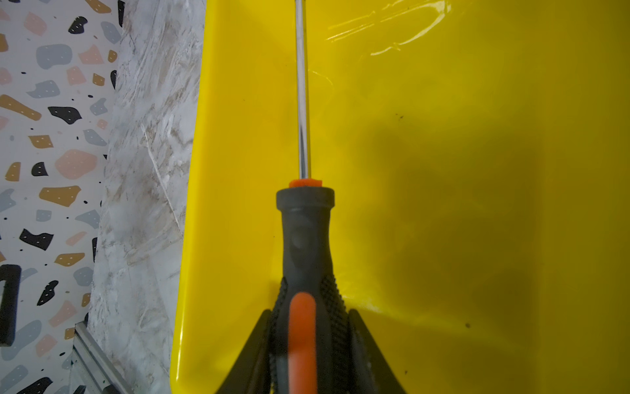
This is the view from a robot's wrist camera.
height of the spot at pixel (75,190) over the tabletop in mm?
approx. 26 millimeters
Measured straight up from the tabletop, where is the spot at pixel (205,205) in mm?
approx. 71 millimeters
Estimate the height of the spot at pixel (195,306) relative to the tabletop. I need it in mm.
approx. 71 millimeters
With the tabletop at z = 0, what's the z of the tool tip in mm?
approx. 64 millimeters
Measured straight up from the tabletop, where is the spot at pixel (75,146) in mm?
approx. 34 millimeters
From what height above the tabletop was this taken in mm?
approx. 147 millimeters
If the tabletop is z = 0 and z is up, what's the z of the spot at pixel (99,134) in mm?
approx. 0 millimeters
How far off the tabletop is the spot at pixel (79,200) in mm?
approx. 17 millimeters
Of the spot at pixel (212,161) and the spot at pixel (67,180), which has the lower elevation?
the spot at pixel (67,180)
